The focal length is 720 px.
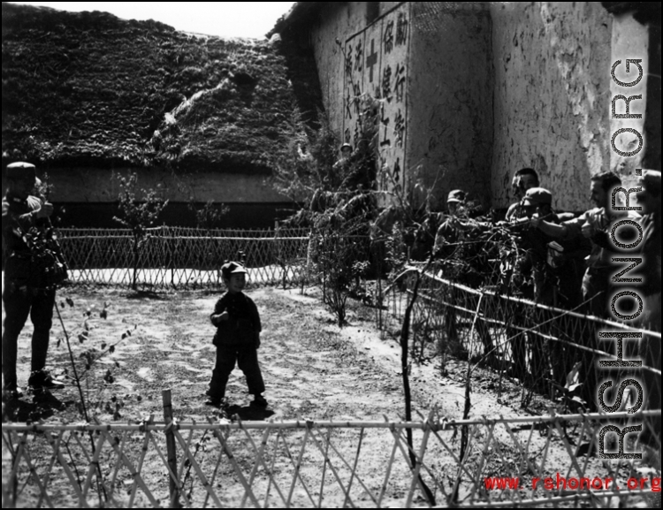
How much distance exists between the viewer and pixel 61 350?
6953 millimetres

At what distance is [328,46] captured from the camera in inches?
654

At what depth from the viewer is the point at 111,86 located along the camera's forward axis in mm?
15969

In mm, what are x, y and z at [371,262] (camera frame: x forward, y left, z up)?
(10781, -602, -119)

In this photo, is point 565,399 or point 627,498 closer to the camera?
point 627,498

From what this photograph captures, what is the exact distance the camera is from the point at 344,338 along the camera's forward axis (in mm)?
7660

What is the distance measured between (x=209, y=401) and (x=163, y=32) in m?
14.5

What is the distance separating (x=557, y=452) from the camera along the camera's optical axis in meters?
4.32

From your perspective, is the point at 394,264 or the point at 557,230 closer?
the point at 557,230

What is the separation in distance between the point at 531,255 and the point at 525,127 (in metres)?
4.43

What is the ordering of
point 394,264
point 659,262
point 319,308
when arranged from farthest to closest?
point 319,308 > point 394,264 > point 659,262

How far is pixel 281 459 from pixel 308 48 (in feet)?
50.7

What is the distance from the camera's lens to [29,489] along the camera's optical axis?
11.7ft

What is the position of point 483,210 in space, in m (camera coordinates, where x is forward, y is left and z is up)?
(10.53, -2.23, 0.65)

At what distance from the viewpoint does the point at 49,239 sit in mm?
5113

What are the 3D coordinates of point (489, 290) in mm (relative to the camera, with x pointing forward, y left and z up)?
(5922, -1297, -291)

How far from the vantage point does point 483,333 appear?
600 cm

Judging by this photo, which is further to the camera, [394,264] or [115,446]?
[394,264]

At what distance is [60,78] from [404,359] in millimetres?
14164

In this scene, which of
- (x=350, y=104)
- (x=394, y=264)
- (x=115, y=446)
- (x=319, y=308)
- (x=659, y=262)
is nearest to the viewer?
(x=115, y=446)

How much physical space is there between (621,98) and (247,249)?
7097mm

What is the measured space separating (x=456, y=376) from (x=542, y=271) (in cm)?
121

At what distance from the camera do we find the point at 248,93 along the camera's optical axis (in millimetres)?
16688
